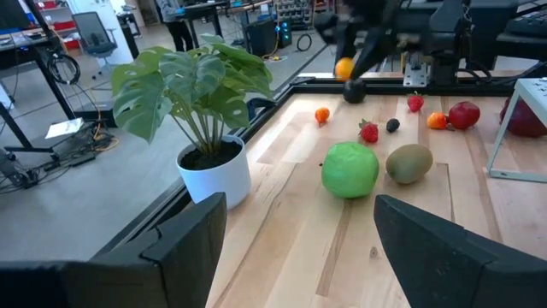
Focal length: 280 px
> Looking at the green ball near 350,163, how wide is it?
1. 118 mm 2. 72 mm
2
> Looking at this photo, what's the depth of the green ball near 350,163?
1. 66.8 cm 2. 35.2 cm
2
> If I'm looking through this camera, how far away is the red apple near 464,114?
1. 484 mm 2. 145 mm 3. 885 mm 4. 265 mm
1
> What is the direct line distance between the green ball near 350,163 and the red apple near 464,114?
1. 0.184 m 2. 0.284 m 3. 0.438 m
2
